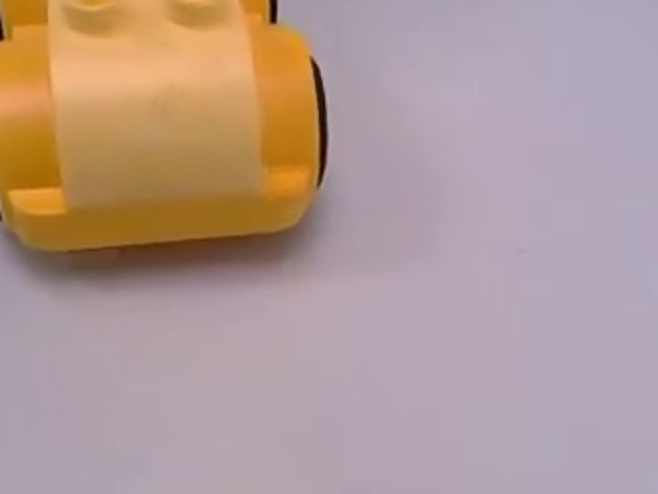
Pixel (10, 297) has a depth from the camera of 5.3 inches.
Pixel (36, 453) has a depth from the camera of 4.5 inches.
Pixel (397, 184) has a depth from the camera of 6.6 inches.
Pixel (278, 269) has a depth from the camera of 5.8 inches.
